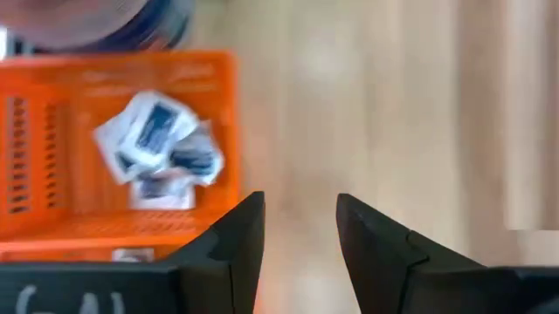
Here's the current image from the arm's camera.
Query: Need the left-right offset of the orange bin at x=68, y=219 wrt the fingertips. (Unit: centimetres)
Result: left: 16.0
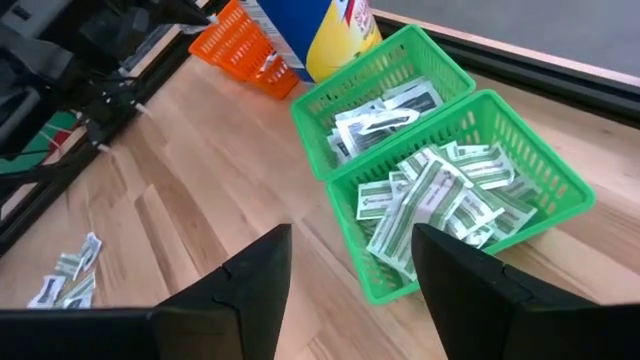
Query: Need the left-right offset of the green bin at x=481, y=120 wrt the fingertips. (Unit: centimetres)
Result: right: 11.6
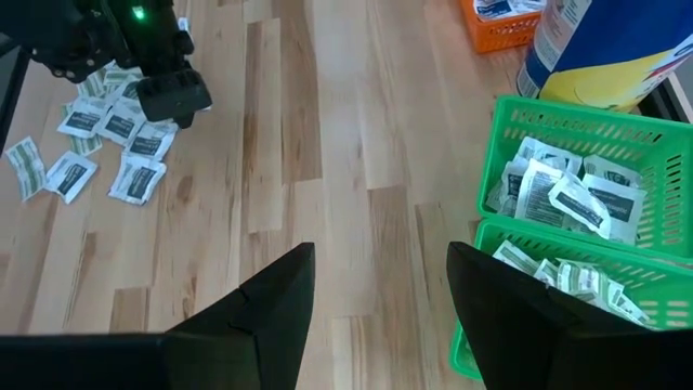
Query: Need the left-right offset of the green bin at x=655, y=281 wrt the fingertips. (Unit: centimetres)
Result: right: 21.3
